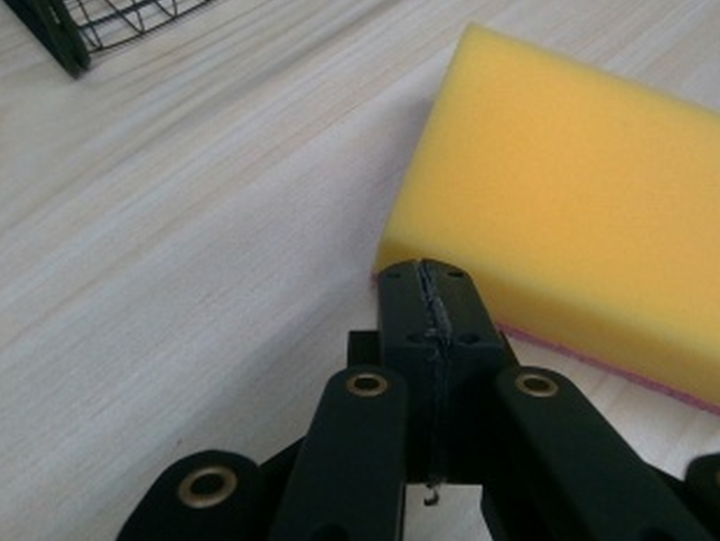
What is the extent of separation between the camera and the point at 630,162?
125 mm

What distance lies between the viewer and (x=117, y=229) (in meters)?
0.139

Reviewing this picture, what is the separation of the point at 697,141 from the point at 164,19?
165 mm

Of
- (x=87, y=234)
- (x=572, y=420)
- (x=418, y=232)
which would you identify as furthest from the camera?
(x=87, y=234)

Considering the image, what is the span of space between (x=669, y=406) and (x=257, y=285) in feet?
0.375

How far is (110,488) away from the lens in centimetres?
11.5

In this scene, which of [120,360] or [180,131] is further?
[180,131]

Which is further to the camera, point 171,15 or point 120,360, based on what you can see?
point 171,15

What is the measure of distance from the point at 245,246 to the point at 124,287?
0.107 ft

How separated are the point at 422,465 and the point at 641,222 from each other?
0.267 ft

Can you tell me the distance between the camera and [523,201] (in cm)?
11.8

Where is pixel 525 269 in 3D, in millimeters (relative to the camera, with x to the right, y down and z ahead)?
(37, 0, 111)

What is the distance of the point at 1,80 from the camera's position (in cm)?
15.4

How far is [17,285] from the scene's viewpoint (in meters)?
0.131

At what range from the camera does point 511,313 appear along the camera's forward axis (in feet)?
0.406

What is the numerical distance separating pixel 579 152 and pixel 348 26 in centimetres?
9.3

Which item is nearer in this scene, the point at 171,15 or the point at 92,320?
the point at 92,320

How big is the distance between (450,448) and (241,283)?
77mm

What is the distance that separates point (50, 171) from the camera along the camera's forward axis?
0.471ft

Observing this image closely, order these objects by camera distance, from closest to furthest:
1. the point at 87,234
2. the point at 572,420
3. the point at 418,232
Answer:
1. the point at 572,420
2. the point at 418,232
3. the point at 87,234

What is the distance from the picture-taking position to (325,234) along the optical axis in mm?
143

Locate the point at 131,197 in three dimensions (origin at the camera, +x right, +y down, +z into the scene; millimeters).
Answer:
(-63, -20, 142)

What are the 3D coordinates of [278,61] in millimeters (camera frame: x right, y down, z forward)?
(-26, -68, 164)
